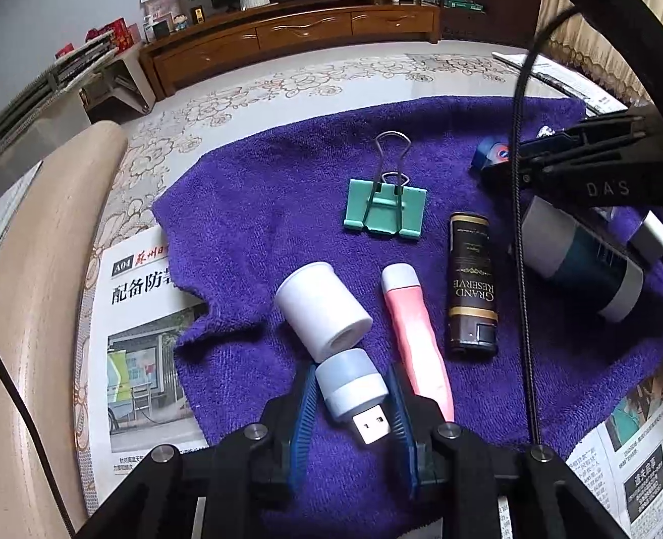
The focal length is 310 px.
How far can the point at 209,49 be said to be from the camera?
1359 millimetres

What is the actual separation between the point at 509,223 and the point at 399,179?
2.90 inches

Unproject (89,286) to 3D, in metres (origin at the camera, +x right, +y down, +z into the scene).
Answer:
(-0.181, 0.008, 0.180)

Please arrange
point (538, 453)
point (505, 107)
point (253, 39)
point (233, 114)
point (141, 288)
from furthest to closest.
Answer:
point (253, 39)
point (233, 114)
point (505, 107)
point (141, 288)
point (538, 453)

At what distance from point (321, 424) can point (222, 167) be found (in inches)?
5.82

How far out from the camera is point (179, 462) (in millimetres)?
64

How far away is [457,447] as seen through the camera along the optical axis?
0.07 meters

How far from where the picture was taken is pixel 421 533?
87 mm

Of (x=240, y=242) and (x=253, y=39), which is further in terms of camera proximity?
(x=253, y=39)

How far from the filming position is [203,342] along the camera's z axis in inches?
4.00

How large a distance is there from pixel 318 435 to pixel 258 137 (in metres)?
0.17

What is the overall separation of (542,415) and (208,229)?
17.7cm

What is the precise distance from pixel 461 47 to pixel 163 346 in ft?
7.69

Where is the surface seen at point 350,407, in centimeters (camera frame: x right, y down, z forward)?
(0.6, 4.8, 10.0)

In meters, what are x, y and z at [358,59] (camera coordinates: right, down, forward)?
(0.032, -0.283, 0.347)

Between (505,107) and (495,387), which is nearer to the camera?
(495,387)

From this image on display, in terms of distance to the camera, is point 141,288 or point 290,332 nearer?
point 290,332

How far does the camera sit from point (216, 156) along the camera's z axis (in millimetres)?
172

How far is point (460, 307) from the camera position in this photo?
127mm

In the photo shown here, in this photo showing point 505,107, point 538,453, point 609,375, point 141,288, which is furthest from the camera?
point 505,107

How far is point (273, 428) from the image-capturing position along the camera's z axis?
0.08 metres

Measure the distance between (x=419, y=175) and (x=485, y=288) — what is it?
0.304 ft

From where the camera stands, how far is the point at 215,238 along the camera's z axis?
5.37 inches
